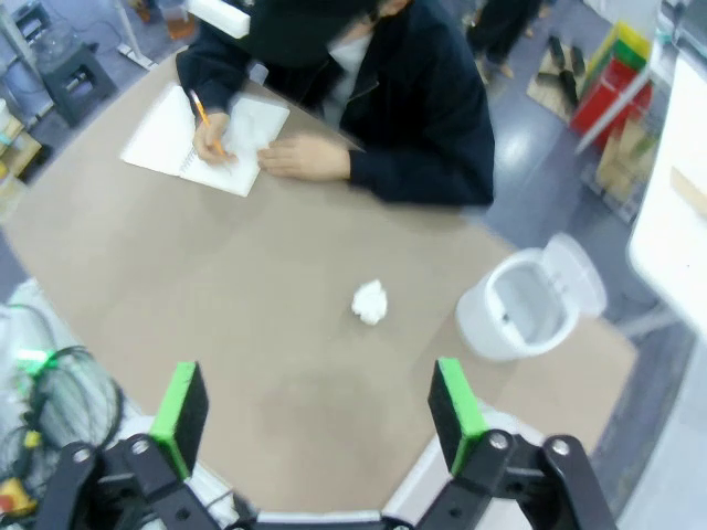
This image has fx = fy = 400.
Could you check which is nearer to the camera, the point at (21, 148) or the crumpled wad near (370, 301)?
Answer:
the crumpled wad near (370, 301)
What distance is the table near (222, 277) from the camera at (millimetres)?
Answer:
approximately 628 millimetres
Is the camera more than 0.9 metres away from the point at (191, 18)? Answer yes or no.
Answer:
yes
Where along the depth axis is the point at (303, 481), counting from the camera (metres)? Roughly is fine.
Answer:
approximately 0.54 metres
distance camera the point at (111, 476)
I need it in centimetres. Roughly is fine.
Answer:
approximately 8 centimetres
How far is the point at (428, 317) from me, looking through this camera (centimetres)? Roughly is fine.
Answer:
approximately 63 centimetres
